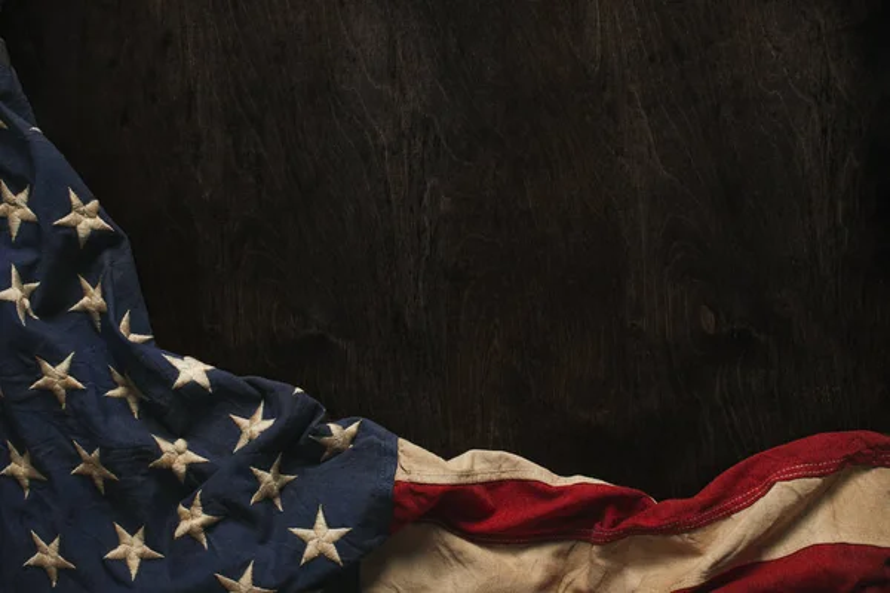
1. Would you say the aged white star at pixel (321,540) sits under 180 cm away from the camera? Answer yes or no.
Yes.
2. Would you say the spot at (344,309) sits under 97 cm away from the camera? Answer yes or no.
No.
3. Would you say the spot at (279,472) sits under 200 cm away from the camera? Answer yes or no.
Yes.
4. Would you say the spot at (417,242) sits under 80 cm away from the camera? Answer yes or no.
No.
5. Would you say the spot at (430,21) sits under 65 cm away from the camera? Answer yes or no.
No.
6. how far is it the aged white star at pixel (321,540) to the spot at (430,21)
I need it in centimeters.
51 cm or so.
